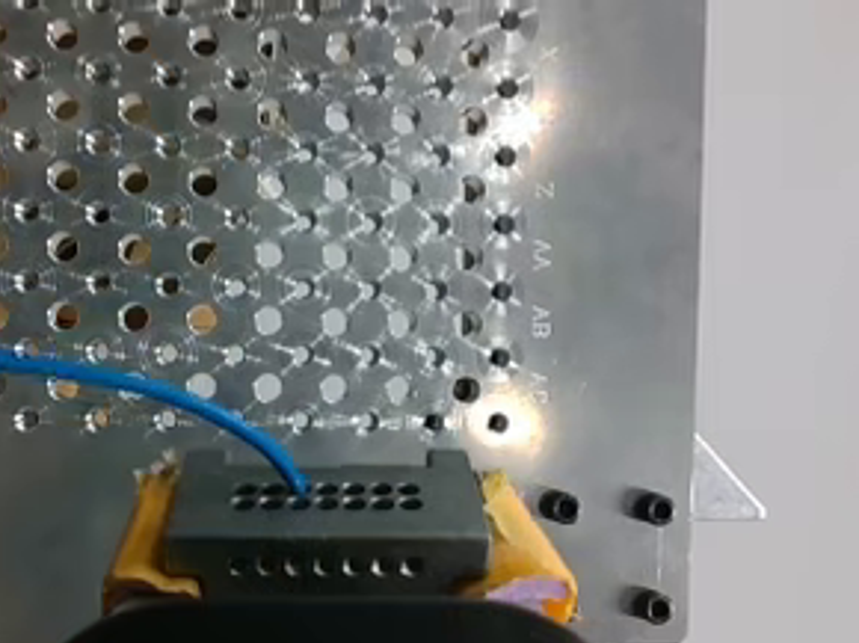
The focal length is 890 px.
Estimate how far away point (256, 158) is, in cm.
26.3
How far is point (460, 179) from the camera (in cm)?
26.8
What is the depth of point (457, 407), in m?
0.270
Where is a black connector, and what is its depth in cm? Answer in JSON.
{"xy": [324, 520], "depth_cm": 10.9}
